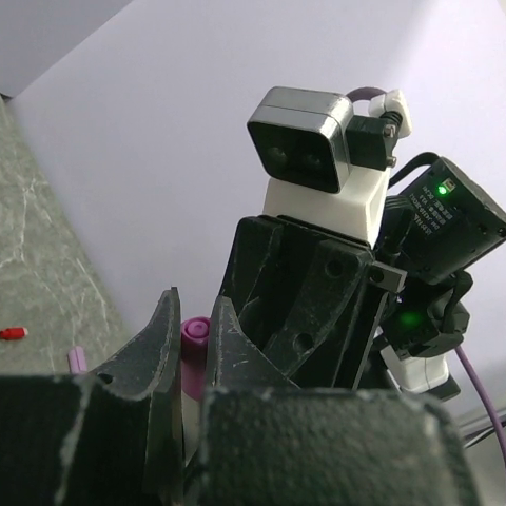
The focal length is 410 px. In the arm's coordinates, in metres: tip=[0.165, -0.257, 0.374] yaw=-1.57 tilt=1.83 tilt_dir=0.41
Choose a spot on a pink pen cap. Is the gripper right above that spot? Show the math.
Pink pen cap: at (195, 327)
Where the gripper would land: left of the picture
Offset right in the picture ≈ -0.010 m, ignoring height (the point only appears right of the landing spot because of the viewpoint)
Offset up in the picture ≈ -0.032 m
Picture right, in the arm's axes = (cos(yaw), sin(yaw)) = (cos(-1.57), sin(-1.57)) = (0.001, -1.000)
Picture up, in the arm's axes = (-sin(yaw), cos(yaw)) = (1.000, 0.001)
Move = offset right × picture right + offset up × picture up = -0.010 × (0.001, -1.000) + (-0.032) × (1.000, 0.001) = (-0.032, 0.010) m
Target = tip + move = (0.165, -0.257) + (-0.032, 0.010) = (0.133, -0.247) m
Distance to move = √((-0.032)² + 0.010²) = 0.034 m
Lined up (within 0.02 m)? 0.034 ≥ 0.02, so no
